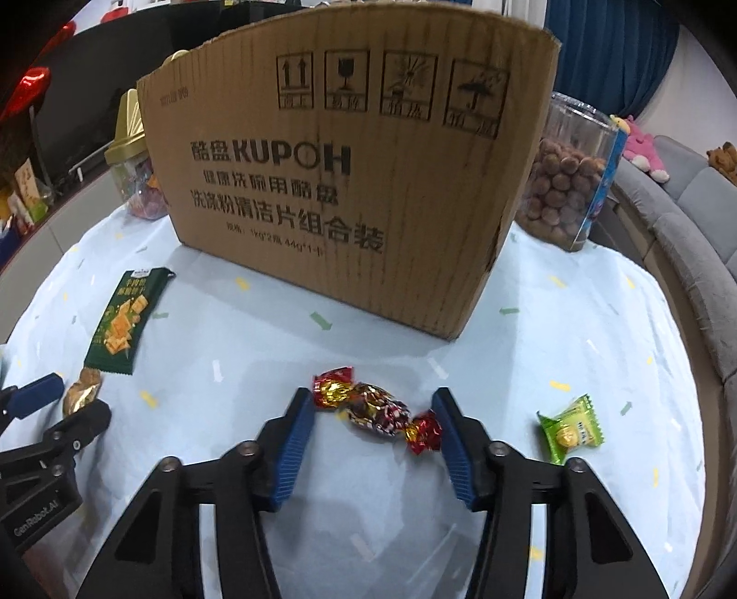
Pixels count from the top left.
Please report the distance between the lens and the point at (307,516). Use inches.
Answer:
3.7 in.
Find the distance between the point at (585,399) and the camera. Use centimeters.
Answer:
12.0 cm.
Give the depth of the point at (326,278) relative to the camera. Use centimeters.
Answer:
15.3 cm.
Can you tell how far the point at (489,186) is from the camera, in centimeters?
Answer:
8.1 cm.
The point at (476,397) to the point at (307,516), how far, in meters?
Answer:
0.097 m.
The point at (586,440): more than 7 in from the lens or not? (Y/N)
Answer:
N.
